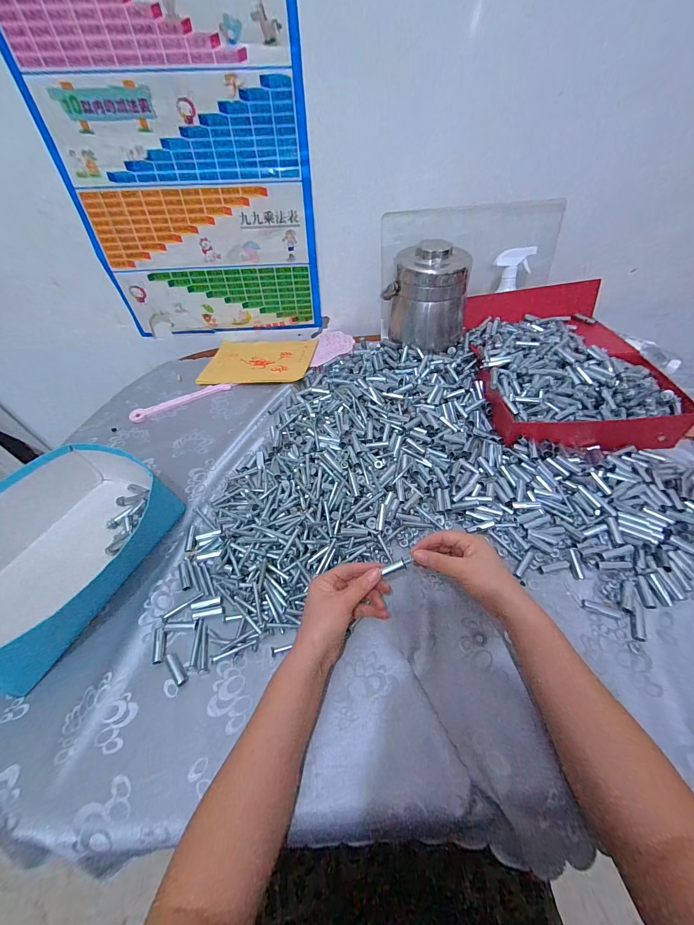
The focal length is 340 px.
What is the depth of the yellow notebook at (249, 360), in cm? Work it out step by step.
Opposite edges: (206, 364), (311, 361)
Real size ≈ 25.5 cm
Size in pixels = √((311 − 206)² + (364 − 361)²) = 105 px
Distance from the camera = focal length × real size / size in pixels = 340 × 25.5 / 105 = 82.6 cm
